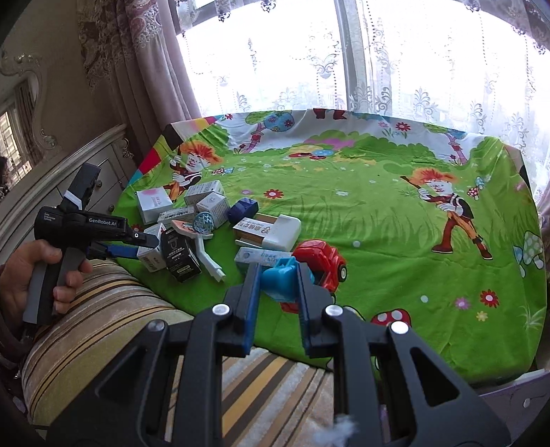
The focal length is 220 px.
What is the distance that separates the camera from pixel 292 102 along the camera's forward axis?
2.278 ft

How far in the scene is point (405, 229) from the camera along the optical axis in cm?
28.3

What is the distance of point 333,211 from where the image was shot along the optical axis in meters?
0.340

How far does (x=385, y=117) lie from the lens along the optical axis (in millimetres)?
529

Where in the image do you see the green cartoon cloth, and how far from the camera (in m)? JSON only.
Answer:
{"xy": [382, 218], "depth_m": 0.308}

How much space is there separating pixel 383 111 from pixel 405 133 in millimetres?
110

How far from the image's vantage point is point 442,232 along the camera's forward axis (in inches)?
10.14

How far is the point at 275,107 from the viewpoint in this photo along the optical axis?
71.9 cm

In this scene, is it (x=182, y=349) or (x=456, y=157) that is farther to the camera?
(x=456, y=157)

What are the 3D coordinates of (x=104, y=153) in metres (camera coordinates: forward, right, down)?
(0.588, -0.636, -0.246)

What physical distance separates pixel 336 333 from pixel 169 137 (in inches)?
23.81

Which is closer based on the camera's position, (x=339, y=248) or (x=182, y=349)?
(x=182, y=349)

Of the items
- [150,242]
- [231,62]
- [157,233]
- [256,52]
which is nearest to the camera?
[150,242]

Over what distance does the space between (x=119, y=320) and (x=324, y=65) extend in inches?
32.03

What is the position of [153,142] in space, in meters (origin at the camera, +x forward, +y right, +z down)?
(0.694, -0.467, -0.301)

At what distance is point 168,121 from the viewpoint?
2.062 ft

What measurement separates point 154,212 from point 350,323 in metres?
0.399

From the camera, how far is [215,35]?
565 mm
